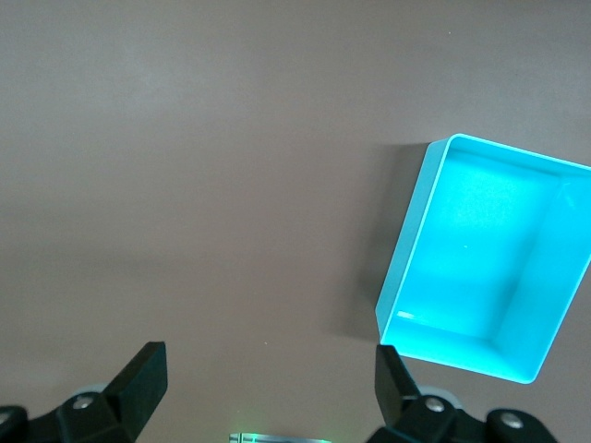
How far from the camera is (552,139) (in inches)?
21.46

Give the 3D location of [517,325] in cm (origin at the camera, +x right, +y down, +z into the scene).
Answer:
(35.4, 16.5, 57.0)

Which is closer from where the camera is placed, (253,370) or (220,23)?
(220,23)

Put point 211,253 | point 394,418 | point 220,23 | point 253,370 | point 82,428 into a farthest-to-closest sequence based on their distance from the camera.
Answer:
1. point 253,370
2. point 211,253
3. point 220,23
4. point 394,418
5. point 82,428

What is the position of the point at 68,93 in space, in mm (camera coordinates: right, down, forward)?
(-352, -199, 543)

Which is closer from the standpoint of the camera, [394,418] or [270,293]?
[394,418]

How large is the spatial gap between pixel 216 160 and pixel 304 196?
14.9cm

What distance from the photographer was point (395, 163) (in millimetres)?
557

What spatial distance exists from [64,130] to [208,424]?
573mm

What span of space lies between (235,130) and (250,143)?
3.0 cm

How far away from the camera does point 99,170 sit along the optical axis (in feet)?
1.864

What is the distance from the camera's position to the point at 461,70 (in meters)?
0.526

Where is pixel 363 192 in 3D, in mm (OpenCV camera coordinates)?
(104, -49, 568)

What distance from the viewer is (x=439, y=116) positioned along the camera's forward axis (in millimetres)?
541

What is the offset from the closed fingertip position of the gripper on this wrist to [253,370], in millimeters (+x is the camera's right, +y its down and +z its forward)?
(-69, 207, 479)

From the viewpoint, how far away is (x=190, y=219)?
0.583 m

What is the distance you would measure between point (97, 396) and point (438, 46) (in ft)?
1.907

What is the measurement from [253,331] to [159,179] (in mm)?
303

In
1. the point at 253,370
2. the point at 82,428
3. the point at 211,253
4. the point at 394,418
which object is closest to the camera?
the point at 82,428

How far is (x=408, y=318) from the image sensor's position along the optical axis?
61.3cm

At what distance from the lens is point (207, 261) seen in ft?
1.964

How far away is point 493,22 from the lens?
511 mm

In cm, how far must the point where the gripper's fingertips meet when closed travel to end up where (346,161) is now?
43.3

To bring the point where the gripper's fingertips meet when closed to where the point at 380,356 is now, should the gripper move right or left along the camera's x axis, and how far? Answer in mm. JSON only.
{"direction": "right", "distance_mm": 43}

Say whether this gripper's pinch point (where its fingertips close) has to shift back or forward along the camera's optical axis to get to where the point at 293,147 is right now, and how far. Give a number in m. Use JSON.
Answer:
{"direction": "forward", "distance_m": 0.391}

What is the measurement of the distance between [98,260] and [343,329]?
43.6 cm
